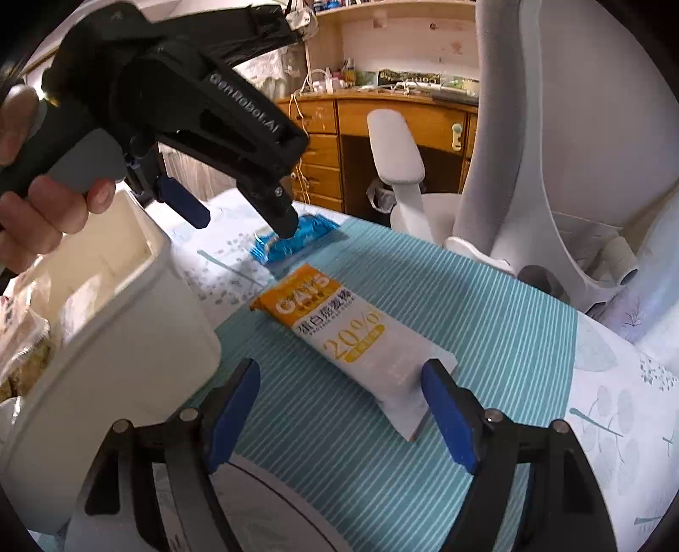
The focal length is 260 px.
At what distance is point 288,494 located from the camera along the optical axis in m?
0.102

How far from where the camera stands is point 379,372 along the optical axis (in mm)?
134

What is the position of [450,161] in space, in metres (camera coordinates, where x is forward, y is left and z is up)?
(0.757, -0.374, 0.447)

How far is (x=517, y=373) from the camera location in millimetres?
138

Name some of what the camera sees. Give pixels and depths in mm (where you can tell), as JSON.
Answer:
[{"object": "round patterned plate", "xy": [272, 514]}, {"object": "wooden desk", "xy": [354, 119], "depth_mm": 828}, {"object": "orange-and-white oat bar", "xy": [352, 336], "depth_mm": 151}, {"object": "white bin", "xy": [106, 340]}]

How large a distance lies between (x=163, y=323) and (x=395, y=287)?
0.158 meters

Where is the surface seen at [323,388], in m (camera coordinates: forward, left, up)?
(0.147, 0.011, -0.058)

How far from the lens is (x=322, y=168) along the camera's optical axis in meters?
1.086

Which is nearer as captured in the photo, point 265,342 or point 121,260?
point 265,342

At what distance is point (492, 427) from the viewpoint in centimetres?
6.4

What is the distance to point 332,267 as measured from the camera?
0.216 metres

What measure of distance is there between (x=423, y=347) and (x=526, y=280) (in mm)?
245

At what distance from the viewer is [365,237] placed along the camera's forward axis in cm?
24.0

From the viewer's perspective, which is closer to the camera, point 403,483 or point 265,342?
point 403,483

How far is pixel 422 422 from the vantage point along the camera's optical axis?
127mm

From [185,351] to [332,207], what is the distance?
119.1 cm

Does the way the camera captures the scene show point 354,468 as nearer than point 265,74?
Yes

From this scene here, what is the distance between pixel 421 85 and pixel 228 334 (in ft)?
3.309
